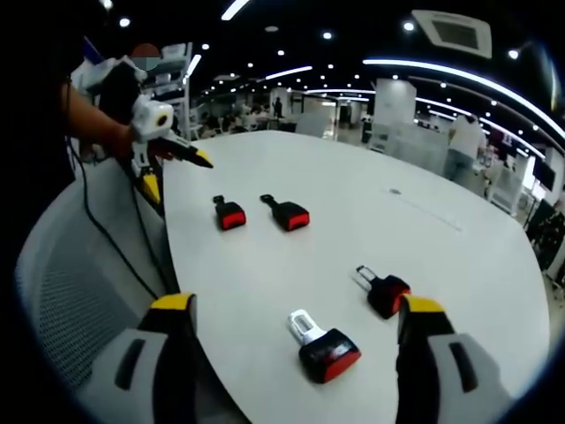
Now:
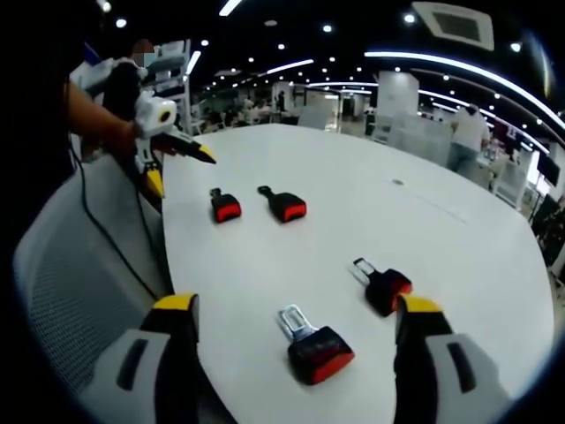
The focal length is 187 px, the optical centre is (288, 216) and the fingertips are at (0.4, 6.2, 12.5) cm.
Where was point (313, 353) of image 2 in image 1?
[324, 353]
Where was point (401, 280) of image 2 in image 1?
[401, 285]
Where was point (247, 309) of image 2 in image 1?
[256, 314]
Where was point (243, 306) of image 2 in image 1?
[251, 312]
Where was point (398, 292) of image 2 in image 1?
[400, 294]
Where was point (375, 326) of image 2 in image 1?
[377, 328]
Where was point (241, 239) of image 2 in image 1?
[246, 247]
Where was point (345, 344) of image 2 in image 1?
[353, 344]
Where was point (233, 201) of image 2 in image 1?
[238, 210]
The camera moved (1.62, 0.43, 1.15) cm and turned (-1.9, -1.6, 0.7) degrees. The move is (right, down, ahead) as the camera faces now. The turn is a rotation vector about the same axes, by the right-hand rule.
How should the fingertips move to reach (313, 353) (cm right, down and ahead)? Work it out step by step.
Match in image 1: (324, 353)
Lens distortion: too large to triangulate
Depth ≈ 12.7 cm
Right of the camera ≈ 2.2 cm
Down from the camera ≈ 11.7 cm
Offset = (right, down, depth) - fingertips = (2.2, 11.7, 12.7) - (0.4, 6.2, 12.5) = (1.8, 5.5, 0.2) cm
Would closing now pinch that exact spot? no
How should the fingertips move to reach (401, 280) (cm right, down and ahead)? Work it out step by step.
Match in image 1: (401, 285)
Lens distortion: too large to triangulate
Depth ≈ 18.1 cm
Right of the camera ≈ 13.3 cm
Down from the camera ≈ 7.6 cm
Offset = (right, down, depth) - fingertips = (13.3, 7.6, 18.1) - (0.4, 6.2, 12.5) = (12.9, 1.4, 5.6) cm
Would closing now pinch that exact spot? no
